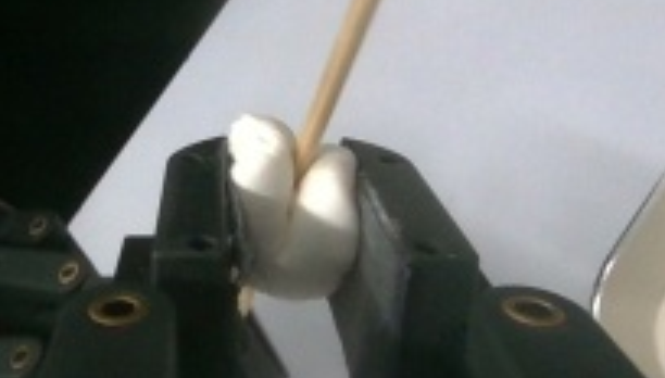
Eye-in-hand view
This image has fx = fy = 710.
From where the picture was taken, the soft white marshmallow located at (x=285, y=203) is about 3.8 inches away.
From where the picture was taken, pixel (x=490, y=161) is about 10.3 inches away.
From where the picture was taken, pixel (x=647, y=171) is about 8.8 inches away.
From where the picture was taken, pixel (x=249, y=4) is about 17.4 inches away.
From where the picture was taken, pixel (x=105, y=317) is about 2.6 inches away.
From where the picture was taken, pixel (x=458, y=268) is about 3.1 inches away.
